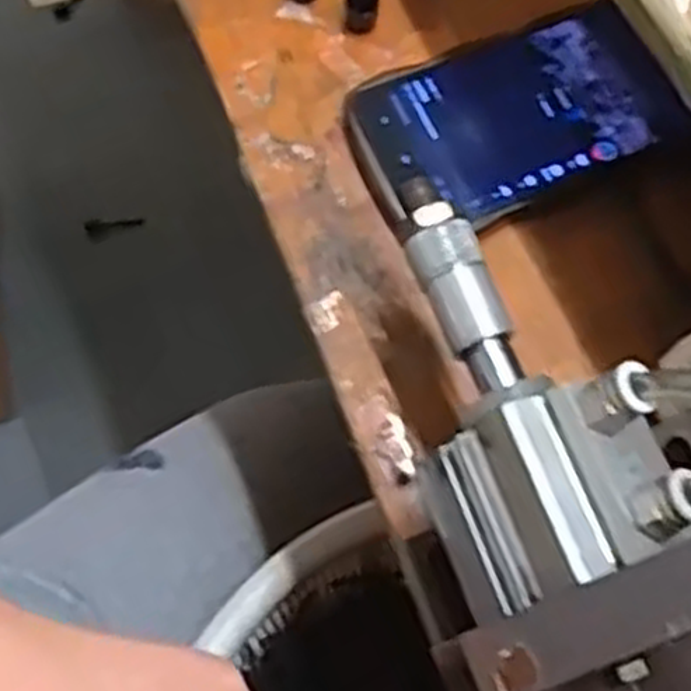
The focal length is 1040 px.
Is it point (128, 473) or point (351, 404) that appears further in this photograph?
point (128, 473)

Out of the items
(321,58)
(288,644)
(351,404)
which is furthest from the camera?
(288,644)

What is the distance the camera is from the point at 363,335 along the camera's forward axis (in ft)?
1.319

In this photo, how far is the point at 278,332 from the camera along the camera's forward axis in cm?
111.9

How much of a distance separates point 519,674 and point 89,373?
36.20 inches

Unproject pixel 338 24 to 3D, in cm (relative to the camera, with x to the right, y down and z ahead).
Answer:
(-0.3, -14.1, 44.3)

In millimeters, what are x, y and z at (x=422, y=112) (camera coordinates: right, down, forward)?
(32, -96, 418)

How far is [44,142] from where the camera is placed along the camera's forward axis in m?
1.193

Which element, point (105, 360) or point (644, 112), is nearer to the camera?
point (644, 112)

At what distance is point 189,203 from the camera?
117.3 cm

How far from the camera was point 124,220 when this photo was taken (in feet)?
3.873

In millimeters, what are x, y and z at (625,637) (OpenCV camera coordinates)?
(70, 72, 269)

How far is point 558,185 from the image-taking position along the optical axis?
0.413 m

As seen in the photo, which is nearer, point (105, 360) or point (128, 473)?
point (128, 473)

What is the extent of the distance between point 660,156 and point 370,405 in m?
0.154

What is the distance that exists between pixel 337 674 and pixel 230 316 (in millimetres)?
641

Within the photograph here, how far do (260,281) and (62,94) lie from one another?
351 mm

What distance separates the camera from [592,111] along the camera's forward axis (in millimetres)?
424

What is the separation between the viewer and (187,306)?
114.4 centimetres

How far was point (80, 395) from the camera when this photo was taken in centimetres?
112.7

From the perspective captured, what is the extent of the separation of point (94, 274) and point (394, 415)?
0.838 meters

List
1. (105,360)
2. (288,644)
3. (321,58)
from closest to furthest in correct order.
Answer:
(321,58) → (288,644) → (105,360)

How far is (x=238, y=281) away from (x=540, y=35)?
29.23 inches
